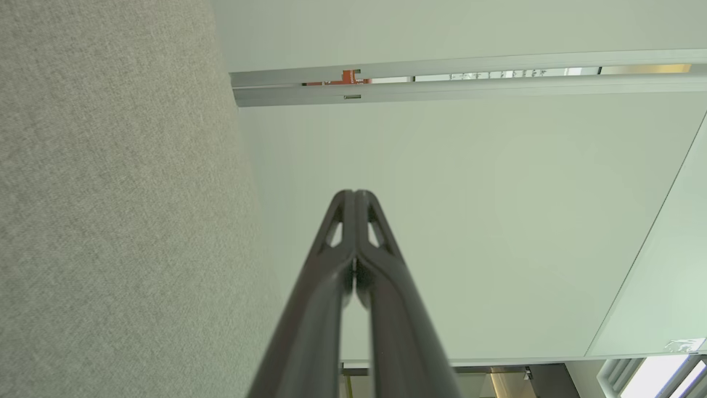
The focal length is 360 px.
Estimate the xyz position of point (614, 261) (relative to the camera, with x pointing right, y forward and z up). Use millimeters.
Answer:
(725, 995, -172)

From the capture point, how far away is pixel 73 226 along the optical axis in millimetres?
168

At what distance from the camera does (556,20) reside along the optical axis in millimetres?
629

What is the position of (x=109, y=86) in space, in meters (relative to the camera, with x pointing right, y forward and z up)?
(-0.138, 0.190, 0.063)

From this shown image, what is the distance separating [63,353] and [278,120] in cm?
63.8

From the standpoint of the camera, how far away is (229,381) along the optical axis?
34.1 cm

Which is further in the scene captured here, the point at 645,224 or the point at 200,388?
the point at 645,224

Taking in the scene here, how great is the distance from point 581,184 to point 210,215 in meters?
0.856

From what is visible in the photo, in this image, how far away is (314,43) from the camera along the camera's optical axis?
25.91 inches

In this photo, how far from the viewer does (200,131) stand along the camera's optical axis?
293 mm

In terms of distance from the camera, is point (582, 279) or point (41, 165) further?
point (582, 279)

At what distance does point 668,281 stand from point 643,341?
0.997 feet

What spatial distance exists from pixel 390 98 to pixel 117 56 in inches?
22.89

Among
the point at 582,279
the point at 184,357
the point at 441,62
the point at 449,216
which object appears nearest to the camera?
the point at 184,357

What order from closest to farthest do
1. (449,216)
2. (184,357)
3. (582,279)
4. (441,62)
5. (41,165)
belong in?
(41,165) < (184,357) < (441,62) < (449,216) < (582,279)

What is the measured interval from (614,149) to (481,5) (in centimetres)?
46.0

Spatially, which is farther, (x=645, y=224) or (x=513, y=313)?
(x=513, y=313)

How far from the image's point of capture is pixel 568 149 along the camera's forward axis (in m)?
0.791

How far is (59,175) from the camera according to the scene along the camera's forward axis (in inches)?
6.32

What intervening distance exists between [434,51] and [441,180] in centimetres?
29.7

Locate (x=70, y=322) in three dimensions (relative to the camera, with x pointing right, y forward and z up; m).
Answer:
(-0.138, 0.167, -0.060)

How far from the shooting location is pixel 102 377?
0.614ft

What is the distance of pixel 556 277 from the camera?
102.5 centimetres
